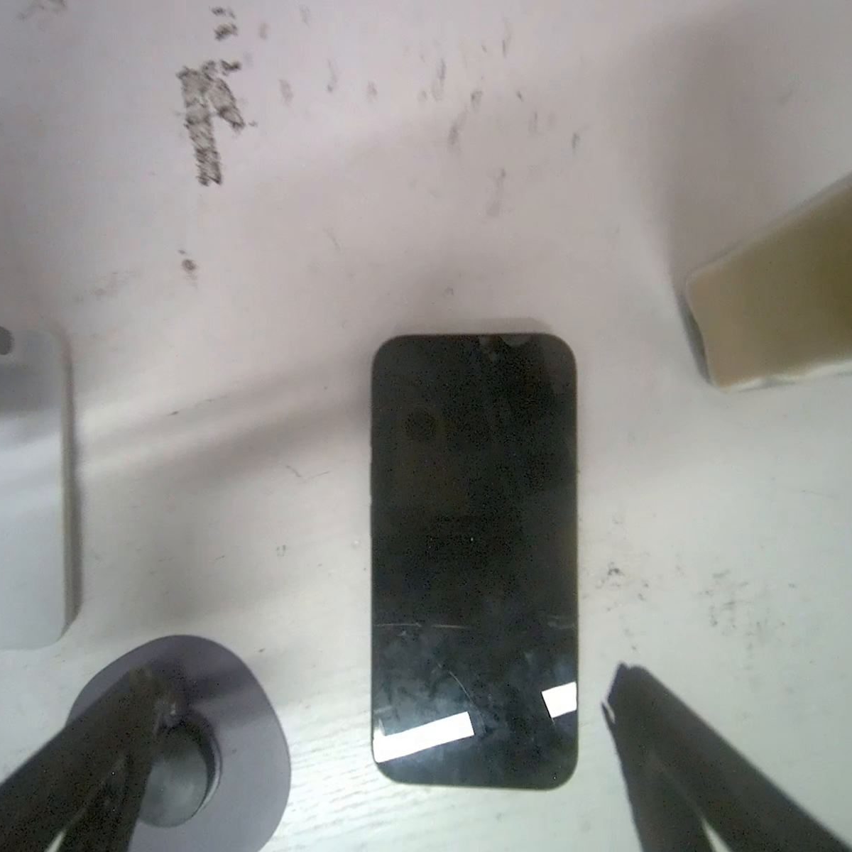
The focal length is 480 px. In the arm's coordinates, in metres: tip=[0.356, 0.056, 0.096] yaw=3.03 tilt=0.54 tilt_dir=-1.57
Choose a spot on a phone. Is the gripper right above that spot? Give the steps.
Phone: pixel (473, 561)
Spot straight below the gripper: (397, 586)
Gap right in the picture ≈ 0.027 m
Gap up in the picture ≈ 0.008 m
Picture right, in the arm's axes = (cos(yaw), sin(yaw)) = (cos(3.03), sin(3.03)) = (-0.994, 0.111)
Picture up, in the arm's axes = (-sin(yaw), cos(yaw)) = (-0.111, -0.994)
Move = gap right × picture right + gap up × picture up = 0.027 × (-0.994, 0.111) + 0.008 × (-0.111, -0.994) = (-0.028, -0.005) m
New position = tip + move = (0.356, 0.056) + (-0.028, -0.005) = (0.328, 0.051) m
Length of the move = √((-0.028)² + (-0.005)²) = 0.028 m
Lined up (within 0.02 m)? 0.028 ≥ 0.02, so no
